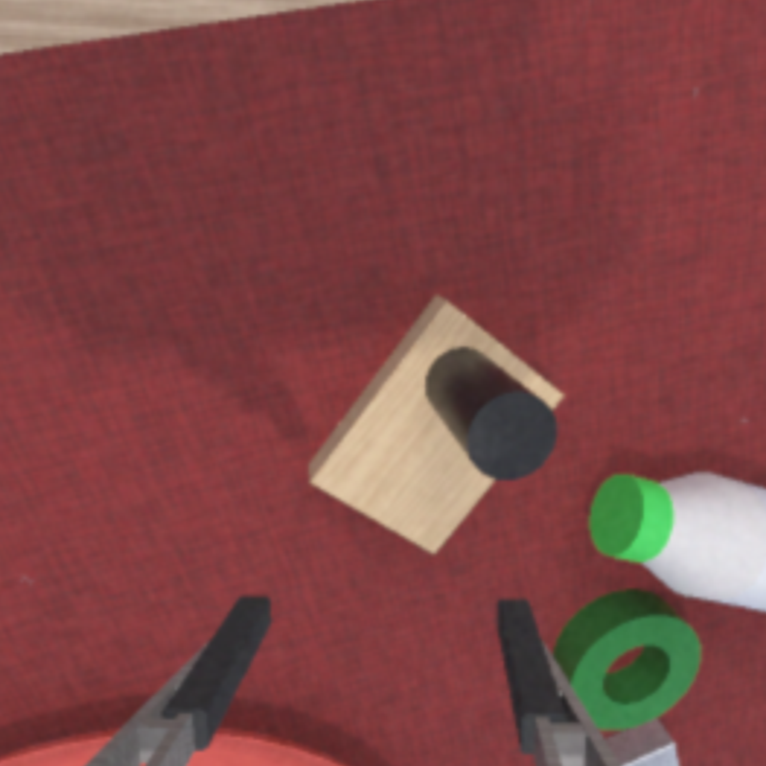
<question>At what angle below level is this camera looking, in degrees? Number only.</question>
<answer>71</answer>
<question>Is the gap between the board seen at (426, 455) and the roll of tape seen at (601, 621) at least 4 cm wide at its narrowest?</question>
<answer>Yes.</answer>
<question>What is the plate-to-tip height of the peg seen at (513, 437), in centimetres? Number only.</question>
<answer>5</answer>
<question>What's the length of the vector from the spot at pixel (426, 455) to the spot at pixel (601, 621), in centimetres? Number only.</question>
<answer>11</answer>
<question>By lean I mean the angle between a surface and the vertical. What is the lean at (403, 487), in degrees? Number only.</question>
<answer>90</answer>
